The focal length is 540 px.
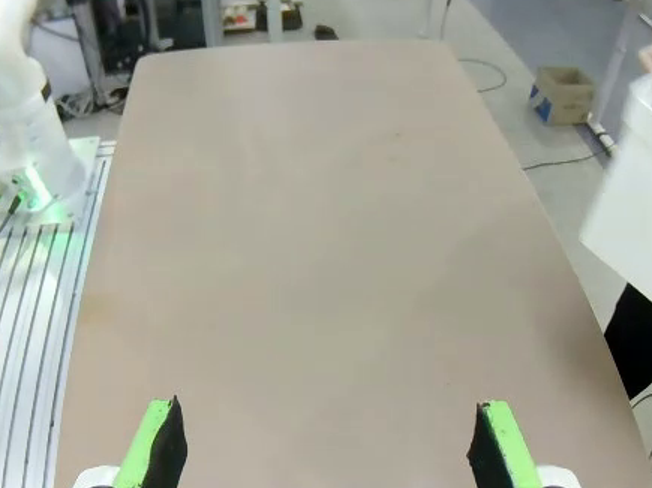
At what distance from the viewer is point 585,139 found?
243.5cm

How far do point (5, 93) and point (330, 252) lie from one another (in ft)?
1.844

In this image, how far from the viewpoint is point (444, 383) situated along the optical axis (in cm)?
53.0

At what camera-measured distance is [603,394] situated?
51.9 cm

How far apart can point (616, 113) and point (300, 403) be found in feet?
9.307

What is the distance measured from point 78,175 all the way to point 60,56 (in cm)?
176.6

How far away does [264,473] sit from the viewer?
18.19 inches

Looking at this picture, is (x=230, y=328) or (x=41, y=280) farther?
(x=41, y=280)

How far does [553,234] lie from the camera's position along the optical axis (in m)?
0.679

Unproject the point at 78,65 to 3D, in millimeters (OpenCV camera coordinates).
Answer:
(-1188, -884, 2332)

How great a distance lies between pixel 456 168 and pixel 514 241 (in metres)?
0.151

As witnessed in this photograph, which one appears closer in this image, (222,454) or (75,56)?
(222,454)

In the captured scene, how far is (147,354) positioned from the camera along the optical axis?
1.786ft

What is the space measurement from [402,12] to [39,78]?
3098 millimetres

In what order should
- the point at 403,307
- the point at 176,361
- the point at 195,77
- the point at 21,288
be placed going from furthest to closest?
the point at 195,77
the point at 21,288
the point at 403,307
the point at 176,361

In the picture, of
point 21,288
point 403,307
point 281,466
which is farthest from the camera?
point 21,288

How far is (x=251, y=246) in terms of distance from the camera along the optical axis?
25.56 inches

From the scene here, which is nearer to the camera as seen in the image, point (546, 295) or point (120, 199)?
point (546, 295)

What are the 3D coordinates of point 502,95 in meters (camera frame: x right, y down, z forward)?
(0.934, -0.783, 2.662)

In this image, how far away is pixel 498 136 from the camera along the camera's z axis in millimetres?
817

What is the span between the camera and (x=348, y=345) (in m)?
0.560

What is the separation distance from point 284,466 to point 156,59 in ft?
2.655

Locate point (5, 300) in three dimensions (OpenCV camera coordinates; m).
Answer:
(-0.509, 0.087, 0.750)
